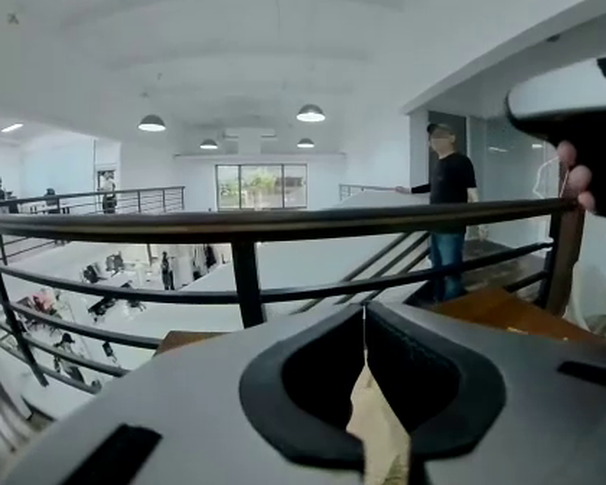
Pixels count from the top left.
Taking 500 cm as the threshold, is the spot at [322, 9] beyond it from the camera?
No.
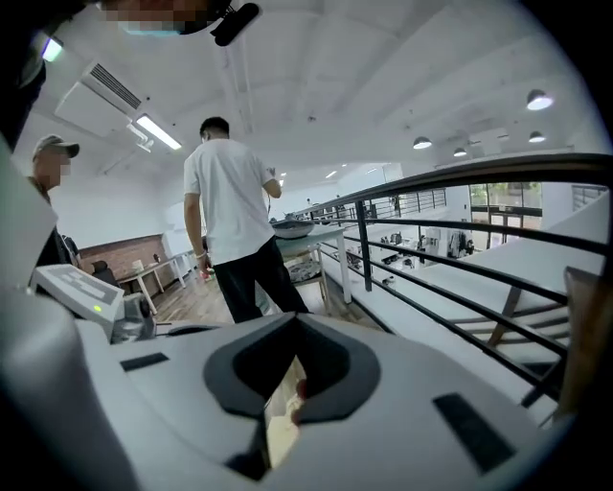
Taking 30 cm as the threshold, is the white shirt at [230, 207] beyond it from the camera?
Yes.
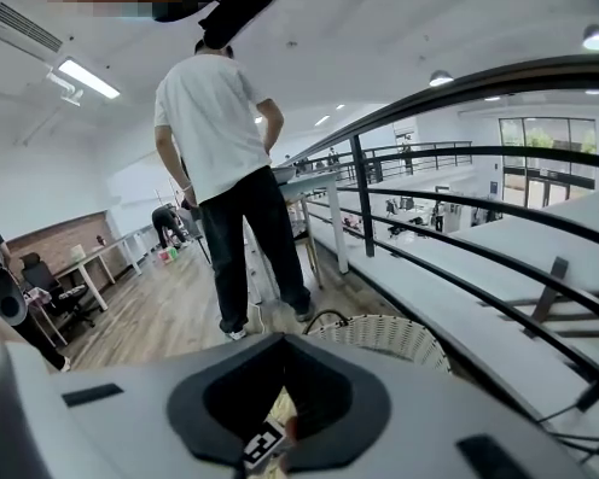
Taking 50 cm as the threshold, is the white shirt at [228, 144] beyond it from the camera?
Yes.
